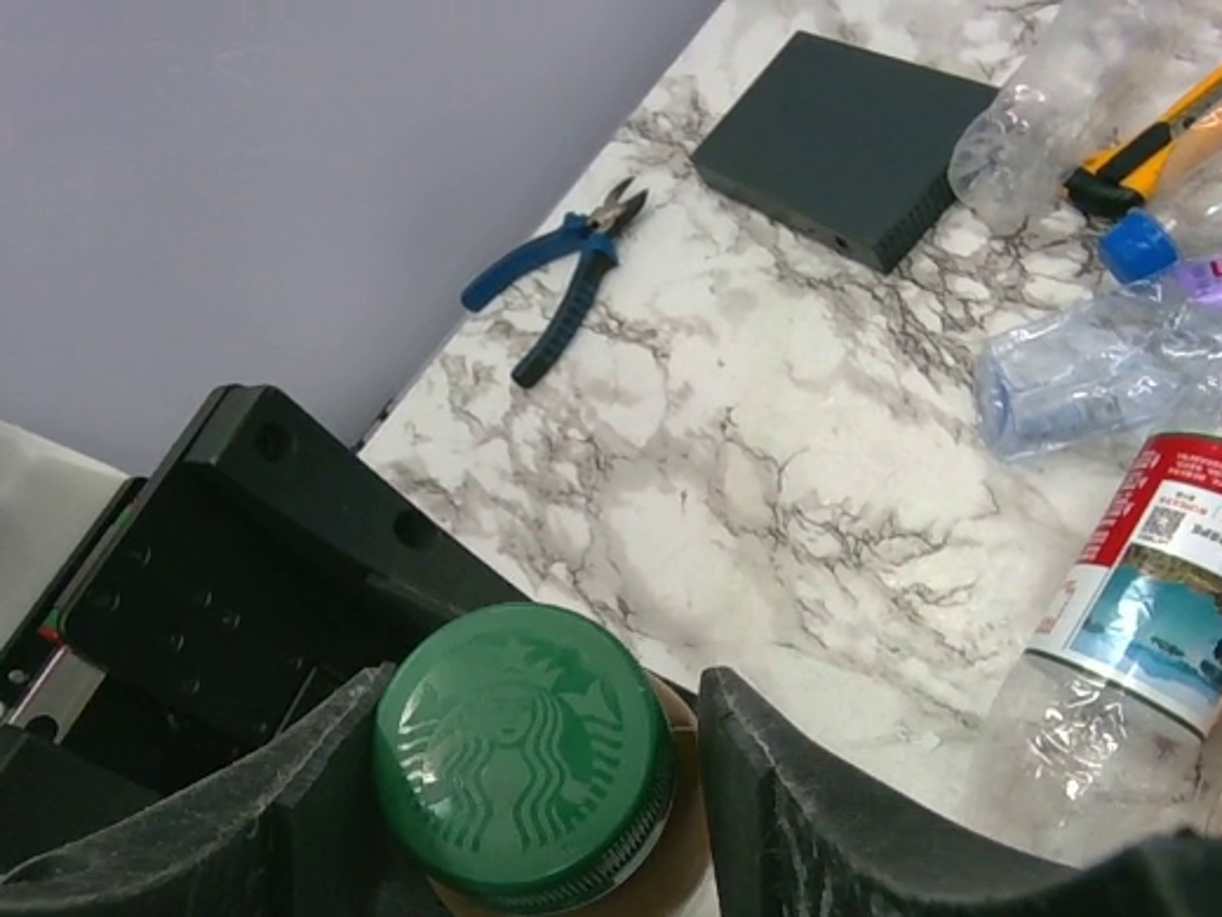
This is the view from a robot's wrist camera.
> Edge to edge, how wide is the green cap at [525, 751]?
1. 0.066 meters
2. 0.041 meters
2
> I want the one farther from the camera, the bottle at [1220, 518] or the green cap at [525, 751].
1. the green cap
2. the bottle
2
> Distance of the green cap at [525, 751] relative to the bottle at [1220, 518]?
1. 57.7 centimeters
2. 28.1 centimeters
2
